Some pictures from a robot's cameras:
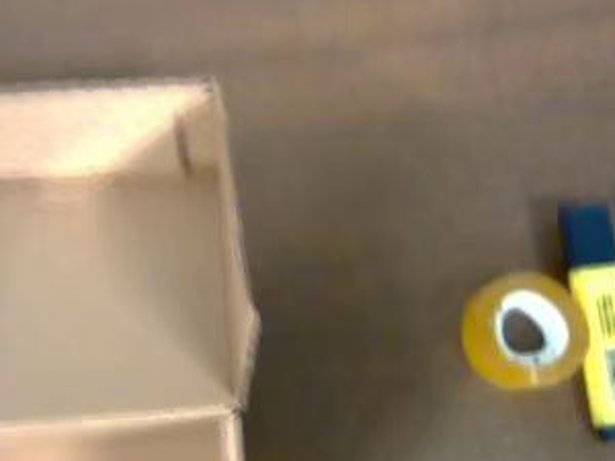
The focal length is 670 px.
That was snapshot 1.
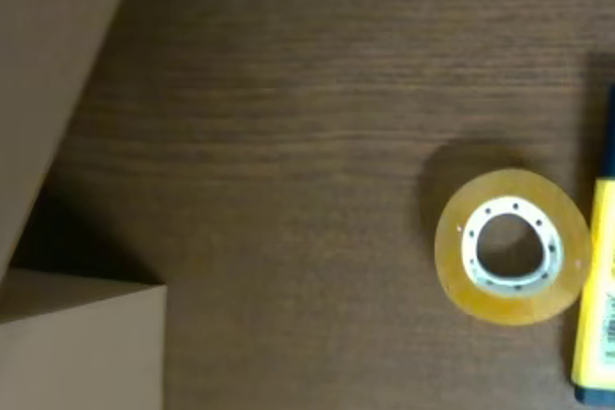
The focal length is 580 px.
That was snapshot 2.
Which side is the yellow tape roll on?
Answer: right
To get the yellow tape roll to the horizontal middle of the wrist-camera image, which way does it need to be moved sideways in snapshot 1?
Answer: left
